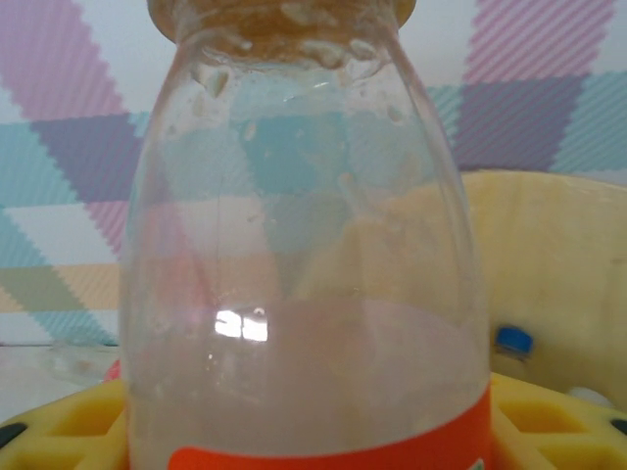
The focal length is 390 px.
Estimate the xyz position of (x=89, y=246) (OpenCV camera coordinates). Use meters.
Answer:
(-0.241, 0.011, 0.419)

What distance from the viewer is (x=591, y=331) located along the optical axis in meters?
0.310

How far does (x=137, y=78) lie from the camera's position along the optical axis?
0.288m

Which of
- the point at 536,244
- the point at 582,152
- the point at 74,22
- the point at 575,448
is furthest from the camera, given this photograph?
the point at 582,152

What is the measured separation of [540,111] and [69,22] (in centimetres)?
34.9

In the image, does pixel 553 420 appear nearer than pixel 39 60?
Yes

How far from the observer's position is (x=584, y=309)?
30.7 cm

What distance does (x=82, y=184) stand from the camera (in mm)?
360

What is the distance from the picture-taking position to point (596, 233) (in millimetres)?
269

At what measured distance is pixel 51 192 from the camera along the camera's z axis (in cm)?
36.9

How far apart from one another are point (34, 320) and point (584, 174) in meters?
0.673

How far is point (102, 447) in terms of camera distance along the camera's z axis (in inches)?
2.29

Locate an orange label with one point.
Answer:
[392, 454]

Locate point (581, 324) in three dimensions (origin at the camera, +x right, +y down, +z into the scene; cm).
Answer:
(22.5, 7.3, 31.4)

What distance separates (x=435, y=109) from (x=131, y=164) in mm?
263

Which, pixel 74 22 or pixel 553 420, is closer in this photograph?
pixel 553 420

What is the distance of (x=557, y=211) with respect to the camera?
0.894 feet

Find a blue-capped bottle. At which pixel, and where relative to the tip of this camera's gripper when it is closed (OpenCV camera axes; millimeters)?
(512,341), offset (183, 60, 253)

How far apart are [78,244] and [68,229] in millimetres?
21
